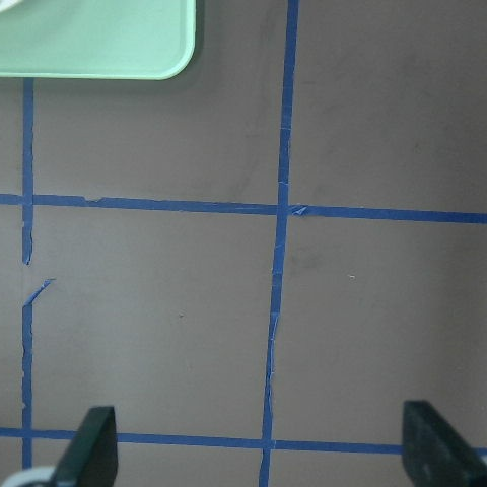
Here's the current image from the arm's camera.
sideways and vertical correction to aim the gripper at the mint-green rectangular tray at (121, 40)?
1. right: 4 inches, then down: 9 inches
2. left: 4 inches, then down: 9 inches
3. right: 4 inches, then up: 9 inches
4. left: 4 inches, then up: 9 inches
4.
Camera-to-mint-green rectangular tray range?
1. 48 inches
2. 28 inches
3. 17 inches
4. 10 inches
3.
